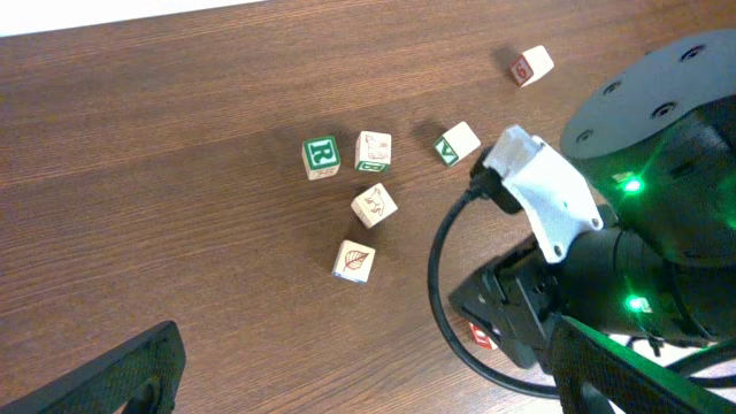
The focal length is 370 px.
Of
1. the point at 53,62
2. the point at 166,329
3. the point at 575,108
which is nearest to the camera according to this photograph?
the point at 166,329

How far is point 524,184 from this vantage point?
202 millimetres

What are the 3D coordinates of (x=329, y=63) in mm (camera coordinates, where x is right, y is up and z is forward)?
(-43, 157, 406)

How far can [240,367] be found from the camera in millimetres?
325

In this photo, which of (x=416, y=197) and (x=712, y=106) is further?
(x=416, y=197)

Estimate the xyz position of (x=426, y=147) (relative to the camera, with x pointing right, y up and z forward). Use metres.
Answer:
(0.062, 0.066, 0.407)

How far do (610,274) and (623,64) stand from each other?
44.1 centimetres

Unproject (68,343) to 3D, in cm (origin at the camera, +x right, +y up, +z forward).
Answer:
(-24.7, -11.1, 30.4)

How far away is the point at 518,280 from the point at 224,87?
0.329 meters

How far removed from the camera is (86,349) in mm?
305

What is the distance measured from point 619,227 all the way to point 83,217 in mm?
406

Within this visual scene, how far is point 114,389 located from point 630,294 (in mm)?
200

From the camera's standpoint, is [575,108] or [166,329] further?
[575,108]

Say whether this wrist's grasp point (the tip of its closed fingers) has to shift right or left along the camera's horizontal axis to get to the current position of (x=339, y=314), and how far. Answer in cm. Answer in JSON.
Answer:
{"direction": "left", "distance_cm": 2.7}

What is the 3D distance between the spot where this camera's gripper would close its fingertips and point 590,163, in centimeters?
10.0

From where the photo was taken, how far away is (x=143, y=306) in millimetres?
320

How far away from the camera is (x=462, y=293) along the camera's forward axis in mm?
270

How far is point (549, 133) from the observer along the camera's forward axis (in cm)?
44.3

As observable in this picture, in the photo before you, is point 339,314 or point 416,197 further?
point 416,197

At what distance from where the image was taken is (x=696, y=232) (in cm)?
12.3

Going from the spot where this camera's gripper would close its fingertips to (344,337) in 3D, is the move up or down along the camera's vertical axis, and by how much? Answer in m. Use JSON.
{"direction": "down", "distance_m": 0.087}

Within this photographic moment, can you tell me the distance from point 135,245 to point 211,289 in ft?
0.254

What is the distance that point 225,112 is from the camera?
0.372 meters

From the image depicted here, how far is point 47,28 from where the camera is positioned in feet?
1.153

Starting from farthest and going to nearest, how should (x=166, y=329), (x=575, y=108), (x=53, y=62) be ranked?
(x=575, y=108)
(x=53, y=62)
(x=166, y=329)

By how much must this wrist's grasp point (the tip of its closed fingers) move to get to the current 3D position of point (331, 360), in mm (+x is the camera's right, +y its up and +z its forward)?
(-33, -106, 245)

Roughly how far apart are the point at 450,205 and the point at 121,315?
32.3 centimetres
